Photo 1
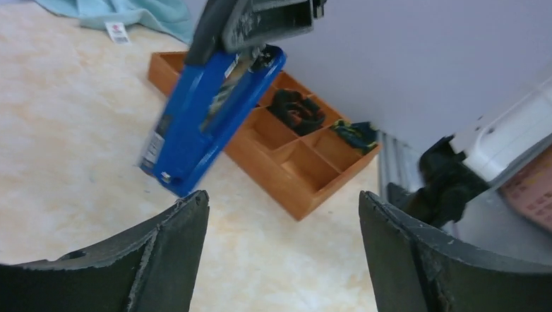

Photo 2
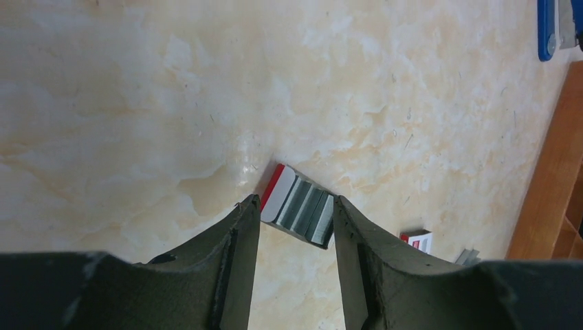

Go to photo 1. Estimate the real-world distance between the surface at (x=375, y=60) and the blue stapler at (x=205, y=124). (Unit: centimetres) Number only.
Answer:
55.6
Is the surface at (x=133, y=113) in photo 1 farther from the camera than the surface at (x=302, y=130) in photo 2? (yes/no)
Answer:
Yes
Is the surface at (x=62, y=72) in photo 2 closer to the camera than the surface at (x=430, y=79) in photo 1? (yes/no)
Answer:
Yes
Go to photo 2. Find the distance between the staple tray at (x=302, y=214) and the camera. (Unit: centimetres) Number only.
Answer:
20.7
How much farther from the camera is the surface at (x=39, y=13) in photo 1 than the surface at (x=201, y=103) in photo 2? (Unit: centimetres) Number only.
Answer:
36.0
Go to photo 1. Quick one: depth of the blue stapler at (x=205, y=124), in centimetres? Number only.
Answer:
22.6
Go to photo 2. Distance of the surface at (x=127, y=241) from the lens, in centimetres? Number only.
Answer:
15.6
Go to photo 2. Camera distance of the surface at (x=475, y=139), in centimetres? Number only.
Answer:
34.1
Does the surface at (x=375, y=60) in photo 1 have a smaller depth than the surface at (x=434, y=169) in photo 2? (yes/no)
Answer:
No
